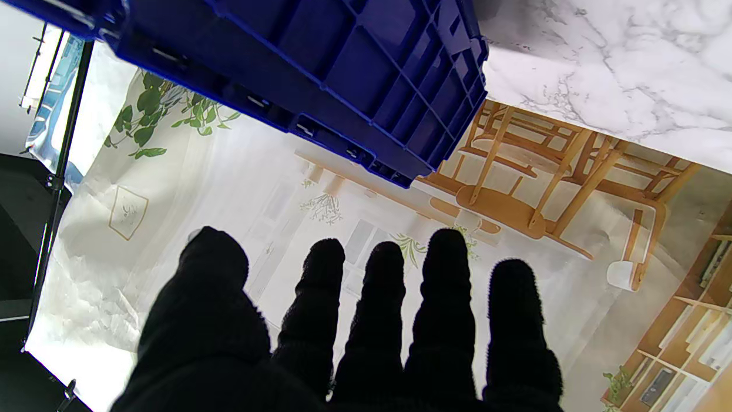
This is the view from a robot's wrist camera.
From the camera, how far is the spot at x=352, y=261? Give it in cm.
About 67.4 centimetres

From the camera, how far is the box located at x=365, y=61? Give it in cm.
About 15.0 centimetres

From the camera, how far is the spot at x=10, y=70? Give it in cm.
About 318.0 centimetres

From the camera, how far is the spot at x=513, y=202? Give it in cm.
About 64.2 centimetres

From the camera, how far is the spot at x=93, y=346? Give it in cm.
About 83.6 centimetres

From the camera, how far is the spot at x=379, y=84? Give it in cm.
About 16.6 centimetres

